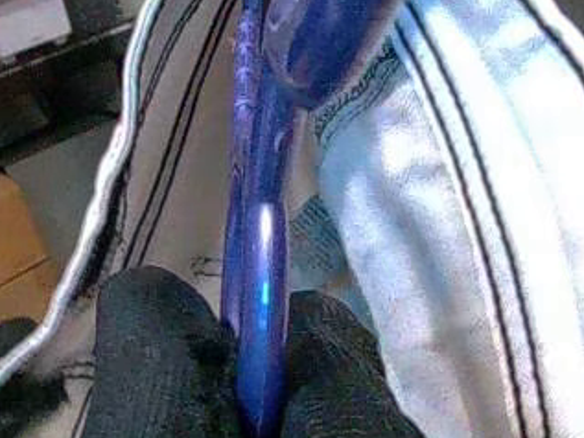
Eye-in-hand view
the spot at (496,405) camera distance (inches)	4.9
spatial distance the spot at (549,365) to the spot at (350,247) (inches)	1.7
the spot at (319,41) camera distance (inches)	2.4
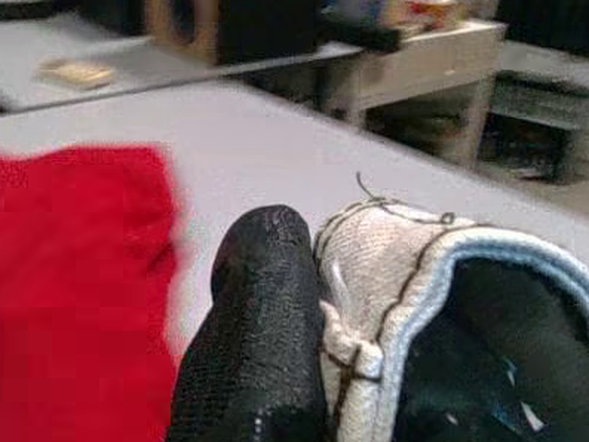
the spot at (114,195) camera distance (inches)	19.7
spatial distance the spot at (114,195) to the spot at (402,310) (inches)	18.4
the spot at (98,200) camera distance (inches)	19.2
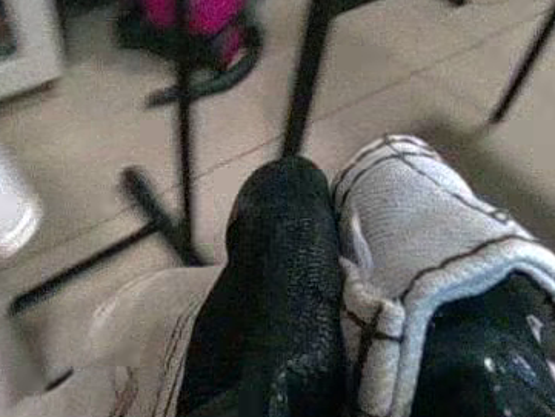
the spot at (514,248) camera distance (inches)	2.5
spatial distance the spot at (514,248) to the spot at (56,343) (inches)	33.8
the spot at (434,328) camera distance (inches)	2.4
